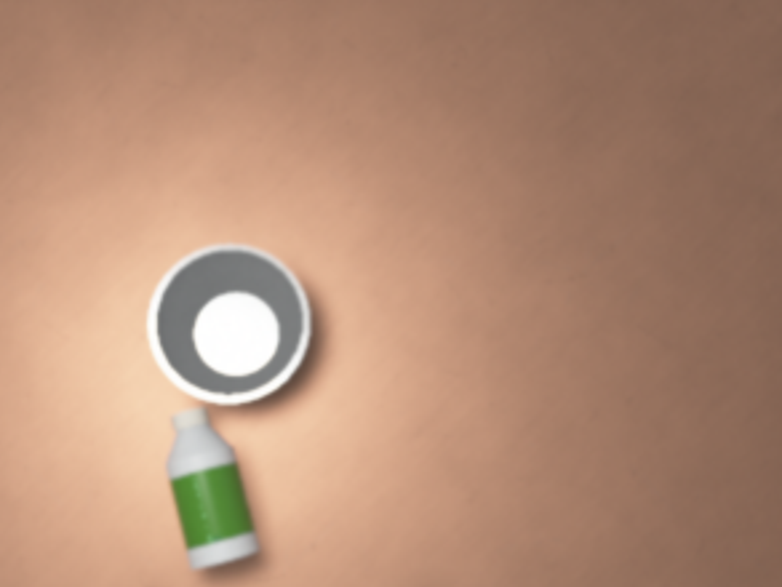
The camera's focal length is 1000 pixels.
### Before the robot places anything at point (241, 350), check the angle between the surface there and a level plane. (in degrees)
approximately 0 degrees

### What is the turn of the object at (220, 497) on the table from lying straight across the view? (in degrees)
approximately 74 degrees

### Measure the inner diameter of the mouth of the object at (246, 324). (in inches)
approximately 5 inches

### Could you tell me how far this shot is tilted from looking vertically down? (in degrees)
approximately 12 degrees

